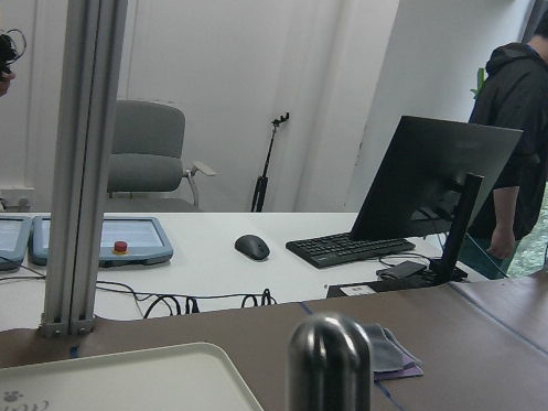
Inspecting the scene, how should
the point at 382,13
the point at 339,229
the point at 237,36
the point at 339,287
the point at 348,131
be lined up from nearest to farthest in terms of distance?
the point at 339,287
the point at 339,229
the point at 382,13
the point at 348,131
the point at 237,36

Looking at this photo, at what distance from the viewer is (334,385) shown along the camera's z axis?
0.383 ft

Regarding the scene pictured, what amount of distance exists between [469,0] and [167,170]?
5.694ft

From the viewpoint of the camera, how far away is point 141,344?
0.743 m

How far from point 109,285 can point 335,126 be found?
6.028 ft

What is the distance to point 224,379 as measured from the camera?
0.699 meters

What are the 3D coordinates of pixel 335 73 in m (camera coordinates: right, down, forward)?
(0.323, -0.692, 2.682)

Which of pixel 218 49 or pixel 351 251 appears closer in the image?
pixel 351 251

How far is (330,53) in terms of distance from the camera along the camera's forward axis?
2708 millimetres

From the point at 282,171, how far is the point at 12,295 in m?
2.204

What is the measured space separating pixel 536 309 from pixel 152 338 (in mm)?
852

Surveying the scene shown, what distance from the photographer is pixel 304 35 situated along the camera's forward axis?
2864 mm

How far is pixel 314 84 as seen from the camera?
282.1cm

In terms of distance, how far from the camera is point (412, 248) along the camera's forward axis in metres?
1.638

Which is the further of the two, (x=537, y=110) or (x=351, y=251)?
(x=537, y=110)

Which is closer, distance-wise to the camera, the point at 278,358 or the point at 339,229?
the point at 278,358

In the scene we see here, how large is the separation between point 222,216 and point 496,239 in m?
0.965

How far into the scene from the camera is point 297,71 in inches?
115.72

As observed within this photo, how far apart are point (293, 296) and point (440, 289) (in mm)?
332

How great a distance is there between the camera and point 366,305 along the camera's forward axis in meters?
0.988

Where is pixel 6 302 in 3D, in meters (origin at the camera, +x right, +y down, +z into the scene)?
(-0.496, 0.180, 0.964)

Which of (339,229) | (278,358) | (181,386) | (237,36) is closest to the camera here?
(181,386)

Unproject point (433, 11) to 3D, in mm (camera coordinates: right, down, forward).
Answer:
(766, -930, 2446)
